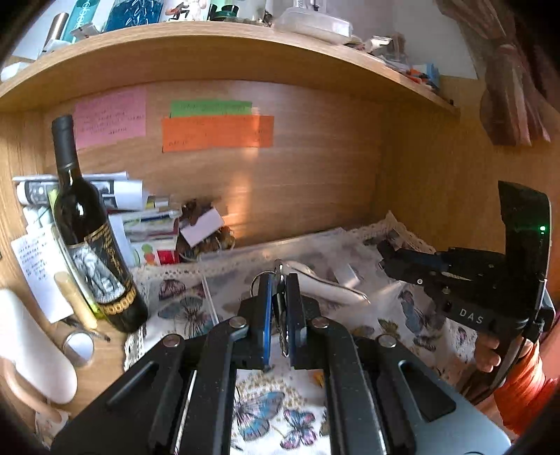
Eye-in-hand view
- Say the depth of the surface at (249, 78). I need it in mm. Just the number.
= 295
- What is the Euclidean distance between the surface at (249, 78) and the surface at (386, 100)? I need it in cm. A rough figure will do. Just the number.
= 29
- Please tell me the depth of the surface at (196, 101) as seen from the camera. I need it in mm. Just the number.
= 298
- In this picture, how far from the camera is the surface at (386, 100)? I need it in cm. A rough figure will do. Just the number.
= 37
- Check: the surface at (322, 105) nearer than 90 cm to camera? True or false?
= true
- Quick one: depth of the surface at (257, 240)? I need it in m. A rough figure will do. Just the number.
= 0.48
